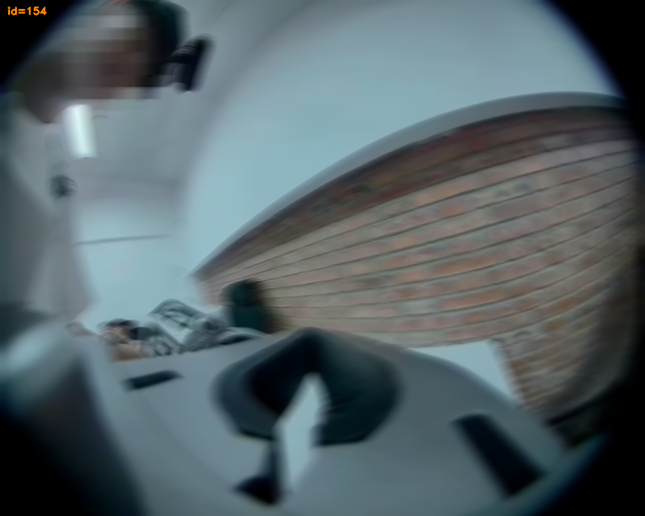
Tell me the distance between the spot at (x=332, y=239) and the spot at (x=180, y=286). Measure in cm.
249.3
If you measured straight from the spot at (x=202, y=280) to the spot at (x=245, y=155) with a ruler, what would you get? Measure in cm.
203.1
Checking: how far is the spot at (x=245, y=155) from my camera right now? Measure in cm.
70.6
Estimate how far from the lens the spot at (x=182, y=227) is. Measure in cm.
191.4
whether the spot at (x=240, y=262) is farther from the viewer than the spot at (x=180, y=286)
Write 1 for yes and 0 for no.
0
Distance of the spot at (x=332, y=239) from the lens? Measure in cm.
62.2
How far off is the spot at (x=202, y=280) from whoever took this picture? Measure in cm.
193.0
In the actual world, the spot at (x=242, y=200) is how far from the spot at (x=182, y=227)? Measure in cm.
210.4
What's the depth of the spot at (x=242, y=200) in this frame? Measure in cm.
74.5
